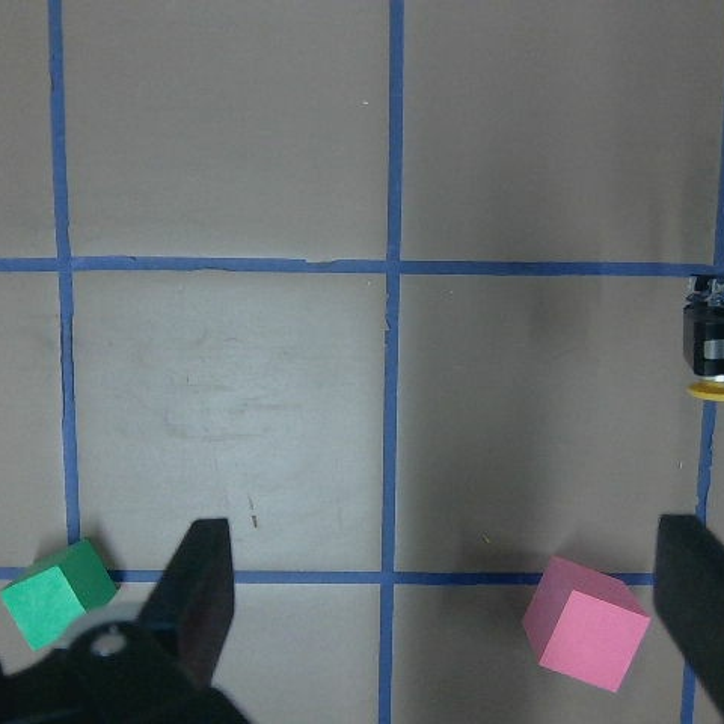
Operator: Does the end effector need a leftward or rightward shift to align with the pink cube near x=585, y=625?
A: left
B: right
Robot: B: right
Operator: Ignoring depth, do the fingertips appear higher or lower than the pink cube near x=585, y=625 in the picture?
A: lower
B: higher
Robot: B: higher
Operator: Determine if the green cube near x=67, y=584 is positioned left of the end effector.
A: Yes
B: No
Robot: A: Yes
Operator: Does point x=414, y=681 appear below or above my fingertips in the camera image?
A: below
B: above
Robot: A: below
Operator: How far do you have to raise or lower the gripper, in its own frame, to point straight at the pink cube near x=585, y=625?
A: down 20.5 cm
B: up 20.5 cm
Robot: A: down 20.5 cm
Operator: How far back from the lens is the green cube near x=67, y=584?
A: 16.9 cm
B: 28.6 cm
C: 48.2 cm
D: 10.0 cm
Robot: C: 48.2 cm
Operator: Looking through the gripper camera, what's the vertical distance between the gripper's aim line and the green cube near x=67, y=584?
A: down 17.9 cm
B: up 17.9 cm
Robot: A: down 17.9 cm
